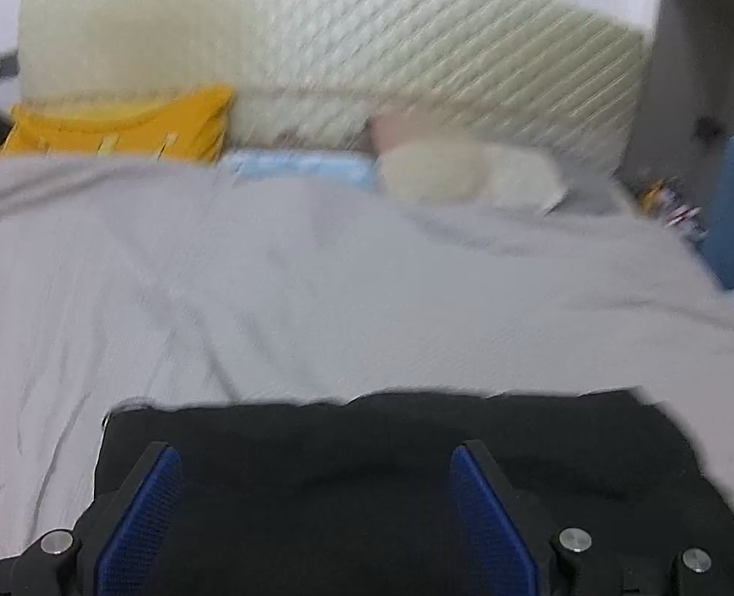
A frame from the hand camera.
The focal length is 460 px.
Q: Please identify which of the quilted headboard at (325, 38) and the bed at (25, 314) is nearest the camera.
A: The bed, by the look of it.
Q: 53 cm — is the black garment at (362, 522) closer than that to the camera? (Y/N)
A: Y
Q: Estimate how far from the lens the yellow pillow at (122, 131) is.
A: Approximately 91.3 cm.
